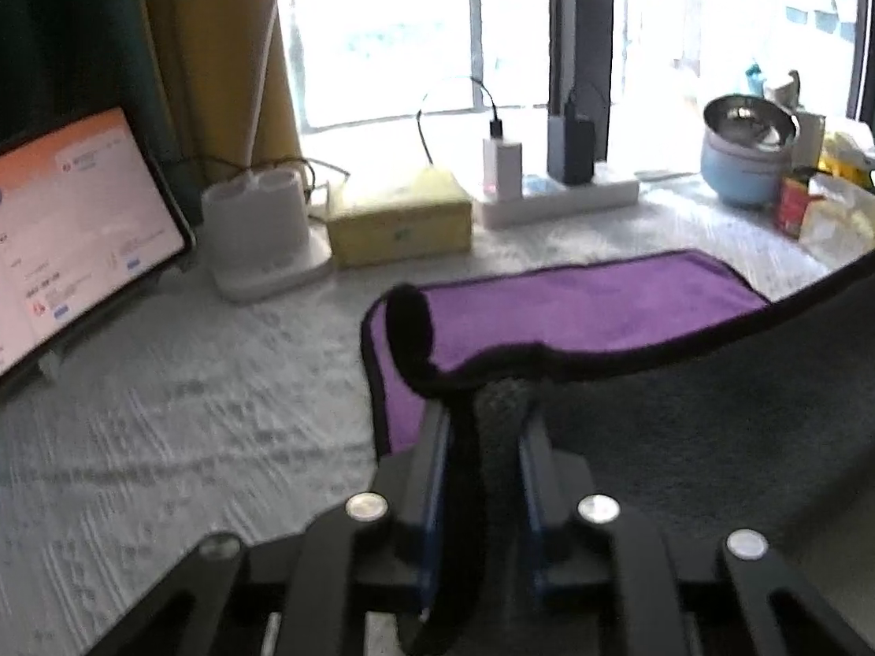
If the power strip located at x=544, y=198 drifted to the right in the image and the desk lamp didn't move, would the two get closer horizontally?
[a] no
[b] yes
[a] no
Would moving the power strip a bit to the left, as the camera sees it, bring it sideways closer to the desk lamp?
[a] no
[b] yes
[b] yes
